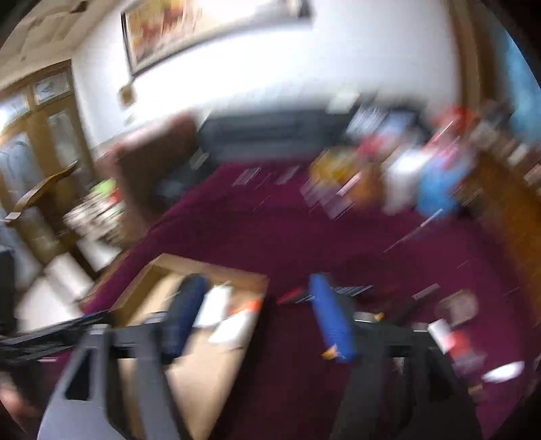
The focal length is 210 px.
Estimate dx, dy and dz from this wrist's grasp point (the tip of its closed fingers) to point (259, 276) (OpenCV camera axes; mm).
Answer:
(-2, 49, 191)

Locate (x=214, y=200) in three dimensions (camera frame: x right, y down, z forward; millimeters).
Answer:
(-116, -55, 530)

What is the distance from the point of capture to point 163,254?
39.0cm

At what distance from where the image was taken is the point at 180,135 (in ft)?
4.922

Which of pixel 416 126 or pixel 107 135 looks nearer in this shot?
pixel 416 126

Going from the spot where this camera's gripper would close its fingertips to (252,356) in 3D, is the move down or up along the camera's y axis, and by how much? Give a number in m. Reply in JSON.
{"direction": "down", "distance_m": 0.127}

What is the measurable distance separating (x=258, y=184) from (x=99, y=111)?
294.6 centimetres

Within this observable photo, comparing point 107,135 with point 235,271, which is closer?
point 235,271

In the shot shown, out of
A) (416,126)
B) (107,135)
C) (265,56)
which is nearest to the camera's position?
(416,126)

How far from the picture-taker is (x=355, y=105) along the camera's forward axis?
115.5 cm

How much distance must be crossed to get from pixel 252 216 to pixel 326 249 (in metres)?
0.181

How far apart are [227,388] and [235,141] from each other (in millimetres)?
1536

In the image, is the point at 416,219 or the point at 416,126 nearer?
the point at 416,219

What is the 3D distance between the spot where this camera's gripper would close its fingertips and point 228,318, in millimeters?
147

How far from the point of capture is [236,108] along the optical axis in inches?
62.17

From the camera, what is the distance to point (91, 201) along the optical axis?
1.812m

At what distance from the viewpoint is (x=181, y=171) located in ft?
4.725

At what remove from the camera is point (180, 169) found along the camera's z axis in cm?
147.9

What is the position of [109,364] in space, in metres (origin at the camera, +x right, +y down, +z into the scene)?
(-0.056, 0.052, 0.048)

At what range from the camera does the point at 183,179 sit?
4.387 ft

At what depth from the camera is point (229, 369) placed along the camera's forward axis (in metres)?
0.203

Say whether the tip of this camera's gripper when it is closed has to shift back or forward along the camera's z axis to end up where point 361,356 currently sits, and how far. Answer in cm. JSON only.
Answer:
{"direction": "back", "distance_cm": 7.3}

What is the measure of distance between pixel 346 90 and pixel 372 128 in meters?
0.437

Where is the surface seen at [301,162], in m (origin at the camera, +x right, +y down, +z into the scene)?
(0.135, -0.192, 0.645)

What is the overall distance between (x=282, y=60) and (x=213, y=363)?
5.768 feet

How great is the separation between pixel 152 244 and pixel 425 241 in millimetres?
565

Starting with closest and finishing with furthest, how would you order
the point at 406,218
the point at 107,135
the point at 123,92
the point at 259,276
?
the point at 259,276 → the point at 406,218 → the point at 123,92 → the point at 107,135
